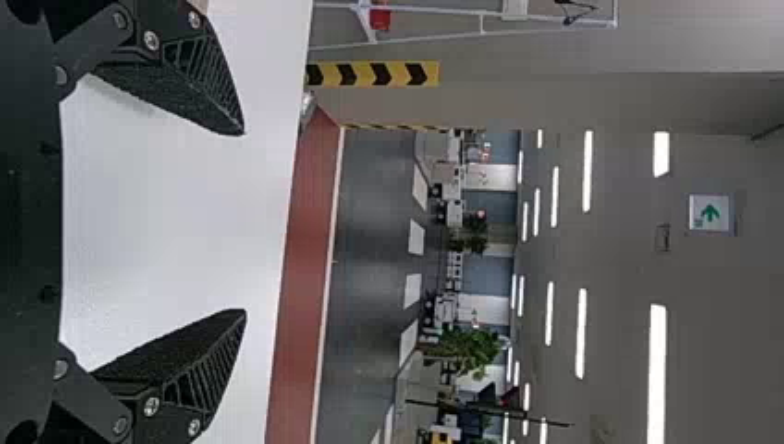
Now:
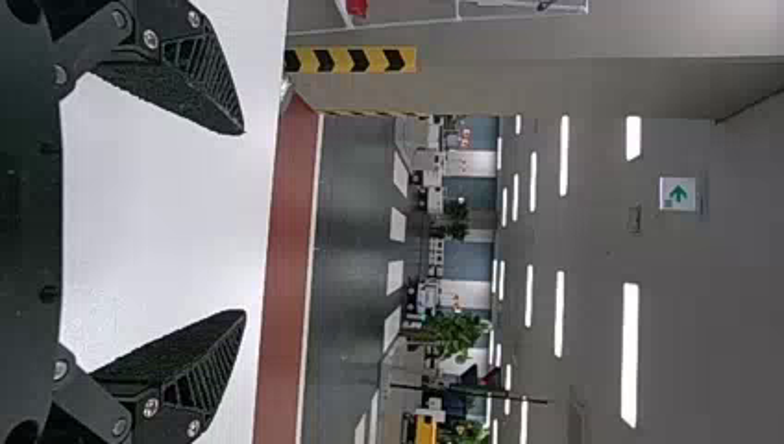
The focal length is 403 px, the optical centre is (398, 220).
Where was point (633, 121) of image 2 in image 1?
[661, 136]
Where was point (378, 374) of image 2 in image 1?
[393, 389]
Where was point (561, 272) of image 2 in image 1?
[583, 290]
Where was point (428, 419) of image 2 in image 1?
[443, 436]
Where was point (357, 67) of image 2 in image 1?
[379, 81]
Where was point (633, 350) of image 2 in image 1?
[660, 375]
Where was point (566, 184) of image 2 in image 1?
[590, 199]
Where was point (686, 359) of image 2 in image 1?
[720, 388]
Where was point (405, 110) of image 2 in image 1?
[426, 123]
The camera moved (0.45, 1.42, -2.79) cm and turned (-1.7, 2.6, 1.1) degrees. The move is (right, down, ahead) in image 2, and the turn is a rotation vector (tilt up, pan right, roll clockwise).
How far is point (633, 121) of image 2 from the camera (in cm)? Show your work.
Same point in image 1: (661, 136)
Lens distortion: small
With the camera's turn undone = (661, 136) rotated by (1.7, -2.6, -1.1) degrees = (636, 121)
Parallax in x = 636 - 633 = 3 px, too small to triangulate
Depth: about 380.4 cm
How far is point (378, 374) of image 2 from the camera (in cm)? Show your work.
Same point in image 1: (393, 389)
Lens distortion: small
With the camera's turn undone = (393, 389) rotated by (1.7, -2.6, -1.1) degrees = (378, 376)
Parallax in y = 376 - 374 = 2 px, too small to triangulate
Depth: about 601.7 cm
